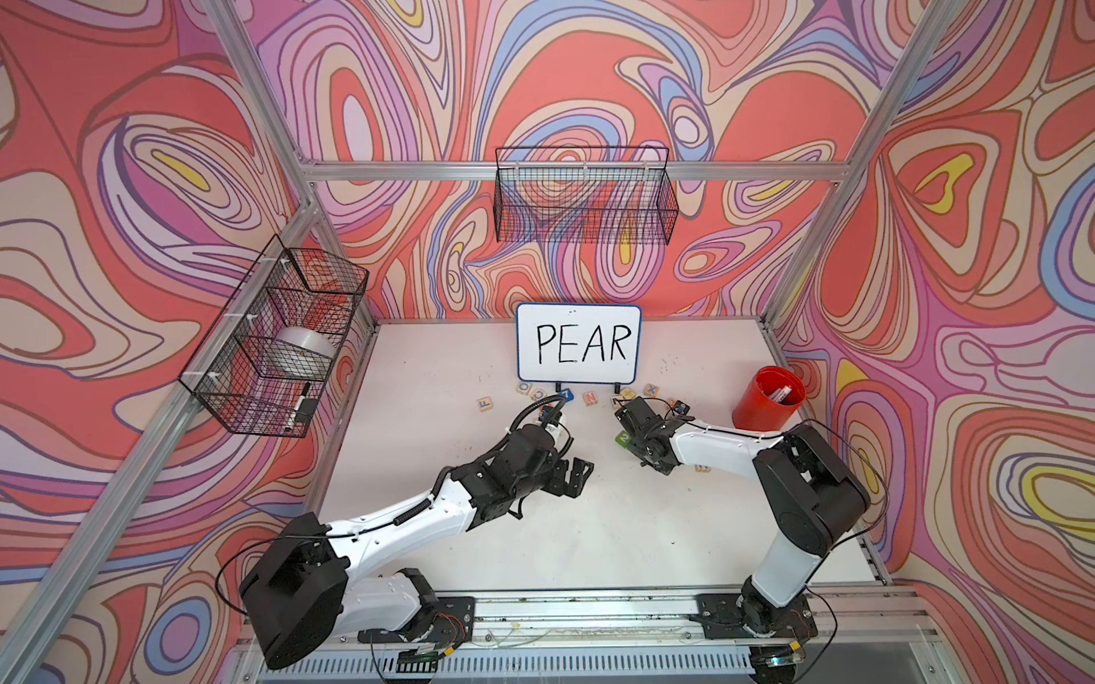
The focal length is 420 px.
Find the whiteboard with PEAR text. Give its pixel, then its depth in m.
(570, 343), 1.024 m
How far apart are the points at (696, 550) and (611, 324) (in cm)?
51.4
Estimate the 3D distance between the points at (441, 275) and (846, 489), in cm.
100.0
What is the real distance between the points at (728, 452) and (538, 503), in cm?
44.7
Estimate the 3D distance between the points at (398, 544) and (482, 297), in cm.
82.6
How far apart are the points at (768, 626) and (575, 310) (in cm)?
69.8
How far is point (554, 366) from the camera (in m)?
1.048
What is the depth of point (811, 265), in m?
1.080
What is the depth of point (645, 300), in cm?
121.8
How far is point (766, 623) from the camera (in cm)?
66.4
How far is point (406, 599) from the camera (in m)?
0.608
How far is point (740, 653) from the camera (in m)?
0.721
